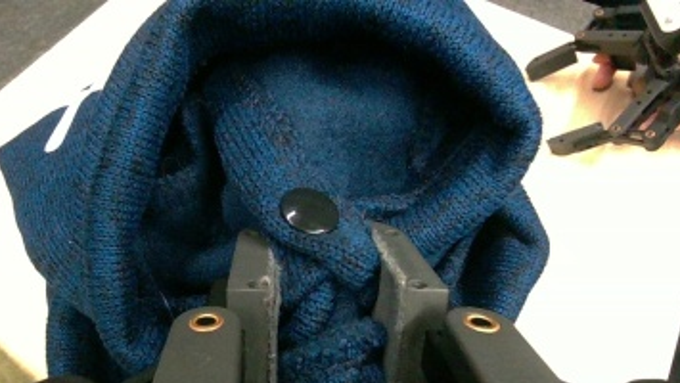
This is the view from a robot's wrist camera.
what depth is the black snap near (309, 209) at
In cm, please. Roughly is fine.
9 cm.
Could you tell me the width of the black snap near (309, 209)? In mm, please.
13 mm.
